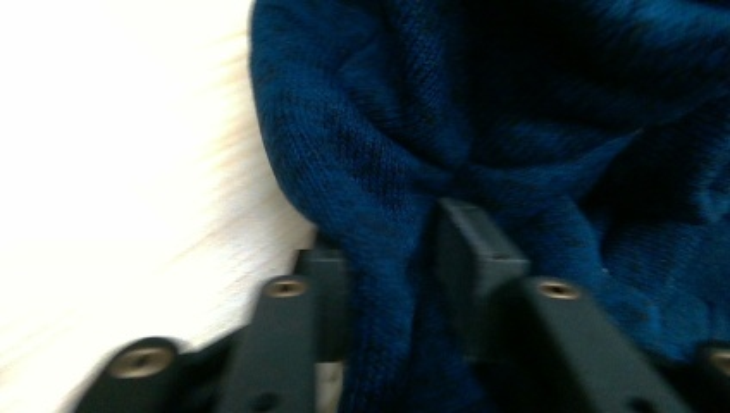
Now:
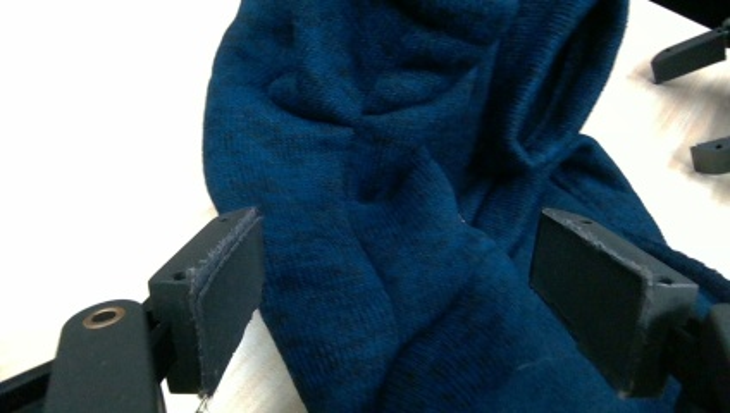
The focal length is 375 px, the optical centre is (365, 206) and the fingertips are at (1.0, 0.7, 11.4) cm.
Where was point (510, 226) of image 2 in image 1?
[659, 279]
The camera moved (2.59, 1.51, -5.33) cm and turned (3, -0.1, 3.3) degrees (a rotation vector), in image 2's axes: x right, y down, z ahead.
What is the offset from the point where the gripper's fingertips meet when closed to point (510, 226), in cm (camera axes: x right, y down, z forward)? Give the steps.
Match in image 1: (659, 279)
Lens distortion: small
With the camera's turn undone = (659, 279) rotated by (-3, 0.1, -3.3) degrees = (667, 282)
Parallax in x = 667 - 510 = 157 px
Pixels from centre = 667 - 365 = 302 px
Depth = (focal length · move right - pixels from centre · move ahead) / parallax = (375 · 2.59 - 302 · (-5.33)) / 157 = (971.25 - (-1609.66)) / 157 = 2580.91 / 157 = 16.4 cm
Right of the camera = (x - centre x) · depth / focal length = (510 - 365) · 16.4 / 375 = 6.3 cm
Down from the camera = (y - centre y) · depth / focal length = (226 - 206) · 16.4 / 375 = 0.9 cm
Offset = (right, down, depth) - fingertips = (6.3, 0.9, 16.4) - (1.0, 0.7, 11.4) = (5.3, 0.2, 5.0) cm
Between the fingers? no
